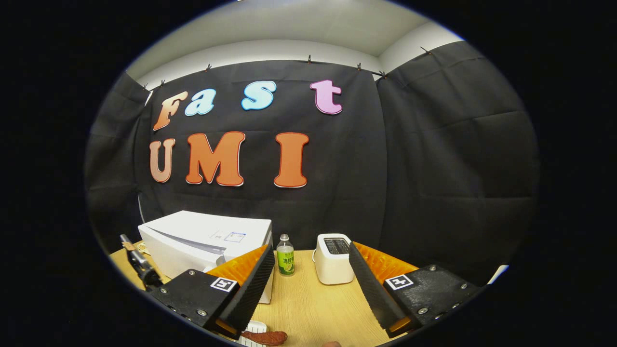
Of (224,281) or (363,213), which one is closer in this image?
(224,281)

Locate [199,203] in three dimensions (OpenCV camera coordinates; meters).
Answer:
(-0.595, 0.159, 0.663)

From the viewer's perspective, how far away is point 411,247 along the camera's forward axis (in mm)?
594

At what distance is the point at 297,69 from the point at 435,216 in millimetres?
1225

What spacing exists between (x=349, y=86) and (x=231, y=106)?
0.73 m

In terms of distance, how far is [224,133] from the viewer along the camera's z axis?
687 millimetres

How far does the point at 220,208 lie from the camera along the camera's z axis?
0.68 meters

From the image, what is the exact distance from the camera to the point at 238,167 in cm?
69.9

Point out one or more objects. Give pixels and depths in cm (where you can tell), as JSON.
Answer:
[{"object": "white plate", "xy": [254, 328]}, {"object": "microwave", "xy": [207, 238], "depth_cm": 30.4}, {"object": "white toaster", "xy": [332, 258], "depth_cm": 38.9}, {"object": "small green-labelled bottle", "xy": [285, 260], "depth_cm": 44.7}]

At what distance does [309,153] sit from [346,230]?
0.51 metres

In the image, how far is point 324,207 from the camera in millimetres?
766

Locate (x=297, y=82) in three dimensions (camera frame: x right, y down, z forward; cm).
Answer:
(-7.6, -64.0, 75.7)

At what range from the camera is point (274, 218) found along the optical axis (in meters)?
0.73

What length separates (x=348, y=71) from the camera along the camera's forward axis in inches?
32.46

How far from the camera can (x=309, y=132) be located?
0.76m

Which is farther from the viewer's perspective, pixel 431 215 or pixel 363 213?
pixel 363 213

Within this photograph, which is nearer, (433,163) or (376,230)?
(433,163)

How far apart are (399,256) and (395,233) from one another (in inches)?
6.11
